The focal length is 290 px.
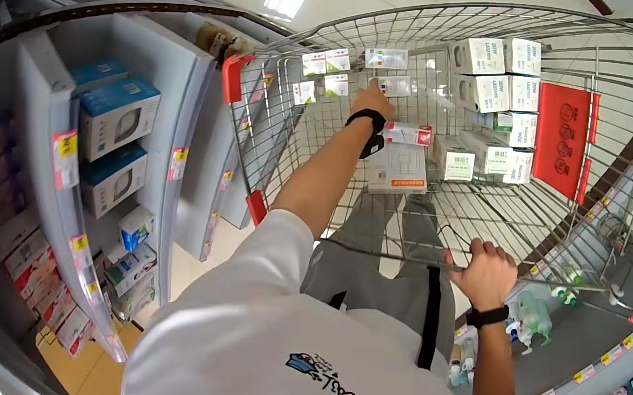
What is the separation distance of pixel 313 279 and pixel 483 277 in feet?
1.149

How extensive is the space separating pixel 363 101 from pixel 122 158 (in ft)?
1.834

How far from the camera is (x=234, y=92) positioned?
19.71 inches

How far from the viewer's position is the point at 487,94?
48.1cm

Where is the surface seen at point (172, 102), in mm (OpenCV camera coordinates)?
(-308, -198, 523)

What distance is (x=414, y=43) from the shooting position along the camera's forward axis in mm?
619

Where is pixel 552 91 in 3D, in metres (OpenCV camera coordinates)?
(0.441, -0.228, 0.395)

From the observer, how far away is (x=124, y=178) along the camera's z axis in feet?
1.893

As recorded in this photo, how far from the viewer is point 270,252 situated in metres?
0.279

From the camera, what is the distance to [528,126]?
0.487 m

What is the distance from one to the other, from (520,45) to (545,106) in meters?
0.140

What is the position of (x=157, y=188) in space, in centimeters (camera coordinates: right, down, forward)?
(-41.1, -3.1, 65.7)

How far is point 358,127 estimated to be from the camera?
48.2 cm

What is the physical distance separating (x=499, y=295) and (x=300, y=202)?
35.8cm

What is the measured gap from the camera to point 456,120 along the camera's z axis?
675 millimetres

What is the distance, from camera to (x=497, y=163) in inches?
20.19

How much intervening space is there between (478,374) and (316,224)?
1.207 ft

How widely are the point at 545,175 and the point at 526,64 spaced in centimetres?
25.0
